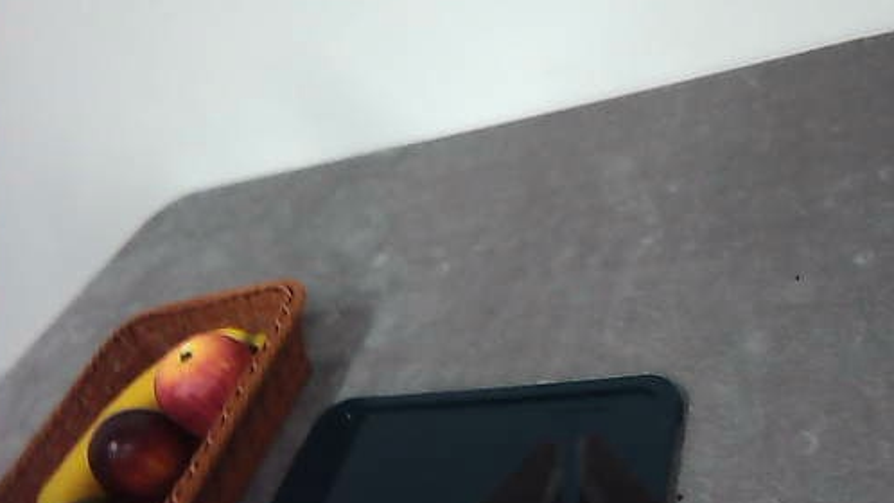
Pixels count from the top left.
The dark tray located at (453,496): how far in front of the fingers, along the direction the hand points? 29.5 centimeters
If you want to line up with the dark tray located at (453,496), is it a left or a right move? left
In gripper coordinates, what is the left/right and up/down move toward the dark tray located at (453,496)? left 6.7 centimeters, then down 22.8 centimeters
